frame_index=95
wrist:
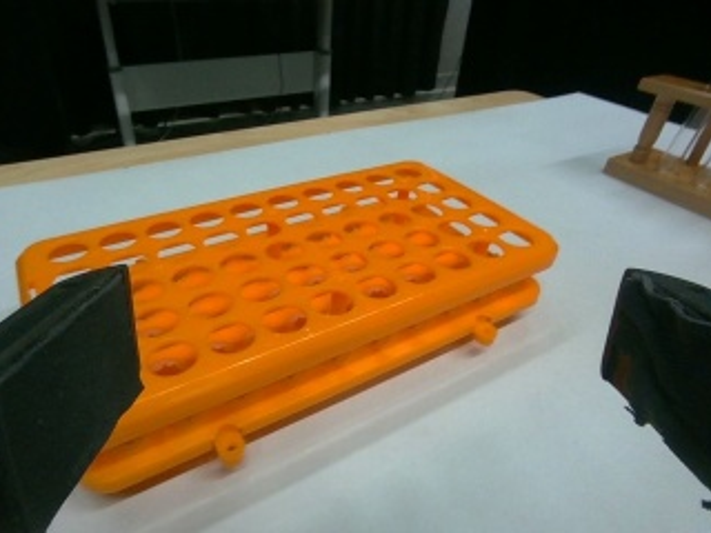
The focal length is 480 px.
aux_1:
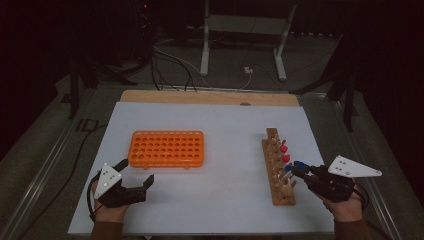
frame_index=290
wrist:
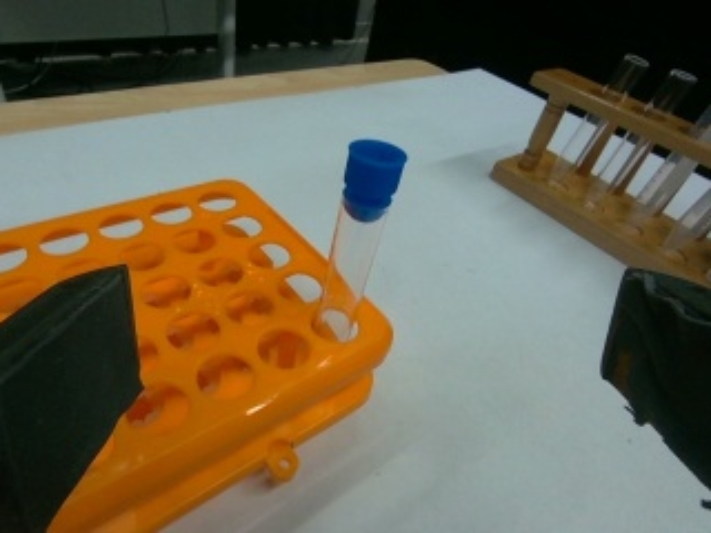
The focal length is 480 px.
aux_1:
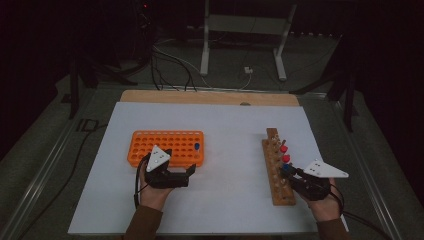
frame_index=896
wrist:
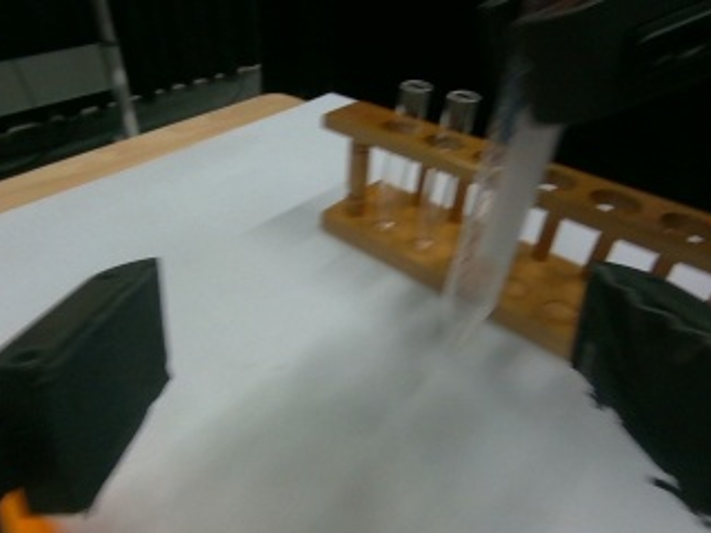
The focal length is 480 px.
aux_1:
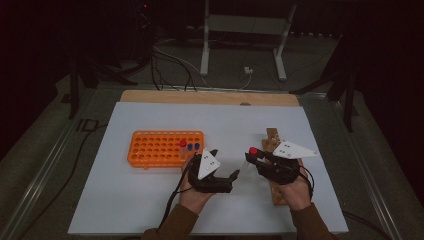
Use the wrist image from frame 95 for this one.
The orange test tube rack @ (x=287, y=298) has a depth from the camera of 0.20 meters.
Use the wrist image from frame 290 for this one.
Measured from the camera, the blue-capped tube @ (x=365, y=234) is 0.15 meters away.
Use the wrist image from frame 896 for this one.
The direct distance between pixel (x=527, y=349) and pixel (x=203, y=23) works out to 2.37 meters.
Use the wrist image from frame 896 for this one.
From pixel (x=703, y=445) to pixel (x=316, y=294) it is 0.24 meters.
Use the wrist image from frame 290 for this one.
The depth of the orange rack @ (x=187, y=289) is 0.18 meters.
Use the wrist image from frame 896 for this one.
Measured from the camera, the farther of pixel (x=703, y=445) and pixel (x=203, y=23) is pixel (x=203, y=23).
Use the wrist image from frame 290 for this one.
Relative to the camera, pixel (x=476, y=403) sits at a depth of 0.22 meters.
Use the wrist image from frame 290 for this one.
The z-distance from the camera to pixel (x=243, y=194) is 0.23 meters.
